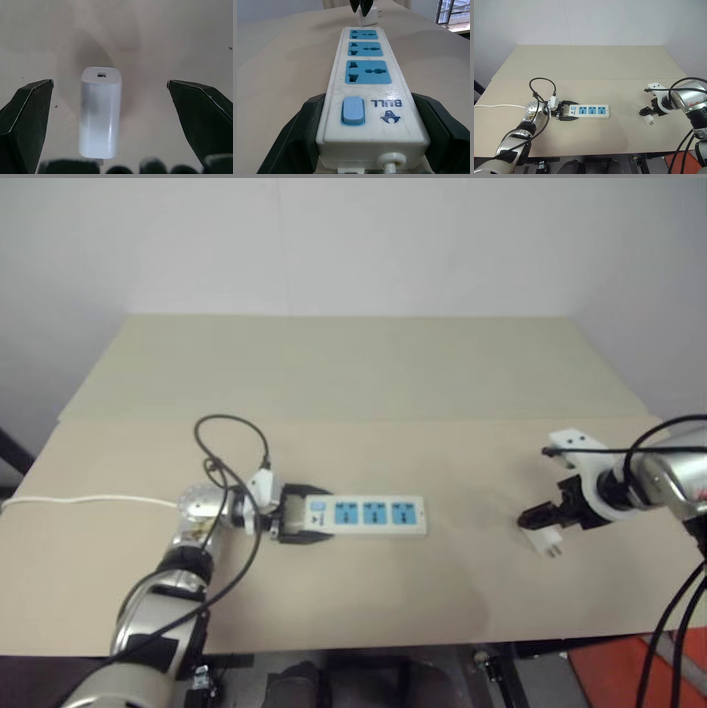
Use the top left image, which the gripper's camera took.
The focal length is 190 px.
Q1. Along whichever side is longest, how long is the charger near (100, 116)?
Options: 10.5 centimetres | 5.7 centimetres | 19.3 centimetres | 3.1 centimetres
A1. 5.7 centimetres

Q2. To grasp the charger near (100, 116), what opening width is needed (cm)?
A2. 2.2 centimetres

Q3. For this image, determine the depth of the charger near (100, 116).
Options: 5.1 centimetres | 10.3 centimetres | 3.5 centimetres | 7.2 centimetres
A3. 10.3 centimetres

